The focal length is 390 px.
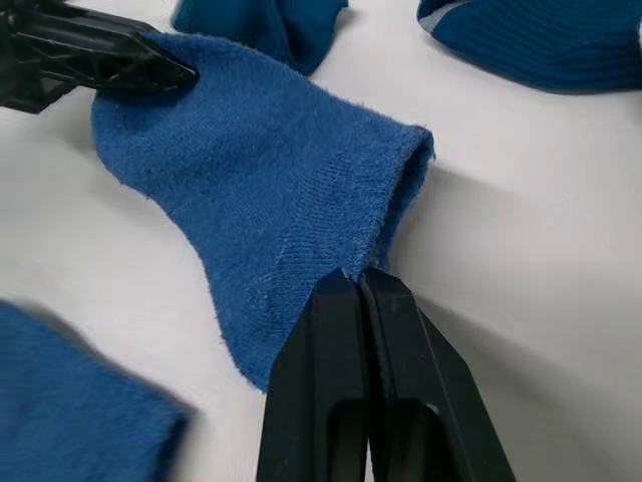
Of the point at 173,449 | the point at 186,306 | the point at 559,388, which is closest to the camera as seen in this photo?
the point at 559,388

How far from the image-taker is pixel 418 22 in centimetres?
17.3

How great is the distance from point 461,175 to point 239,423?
0.113 m

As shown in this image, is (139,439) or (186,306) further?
(186,306)

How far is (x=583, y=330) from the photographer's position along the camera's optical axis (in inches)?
4.23

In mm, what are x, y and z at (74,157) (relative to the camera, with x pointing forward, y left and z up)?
(225, 143, 49)

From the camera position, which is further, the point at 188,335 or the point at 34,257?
the point at 34,257

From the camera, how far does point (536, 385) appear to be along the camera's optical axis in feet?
0.346

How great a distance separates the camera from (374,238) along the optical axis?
0.338 ft

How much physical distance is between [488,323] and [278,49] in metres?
0.156

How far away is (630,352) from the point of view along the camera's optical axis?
101 millimetres

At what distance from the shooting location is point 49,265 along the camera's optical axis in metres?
0.192

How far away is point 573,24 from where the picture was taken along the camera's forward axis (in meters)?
0.144

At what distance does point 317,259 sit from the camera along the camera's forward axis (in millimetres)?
113

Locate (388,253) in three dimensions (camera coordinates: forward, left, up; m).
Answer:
(0.123, -0.021, -0.004)

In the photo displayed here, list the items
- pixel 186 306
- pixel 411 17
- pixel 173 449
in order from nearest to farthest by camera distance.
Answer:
pixel 173 449, pixel 186 306, pixel 411 17

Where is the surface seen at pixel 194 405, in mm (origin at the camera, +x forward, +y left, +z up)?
(134, 43, -57)

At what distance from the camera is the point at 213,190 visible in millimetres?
155

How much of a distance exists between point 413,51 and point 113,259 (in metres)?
0.168

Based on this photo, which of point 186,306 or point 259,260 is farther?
point 186,306

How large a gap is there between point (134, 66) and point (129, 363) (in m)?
0.124

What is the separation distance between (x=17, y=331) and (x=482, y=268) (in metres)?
0.187

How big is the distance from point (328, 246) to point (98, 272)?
12.5cm
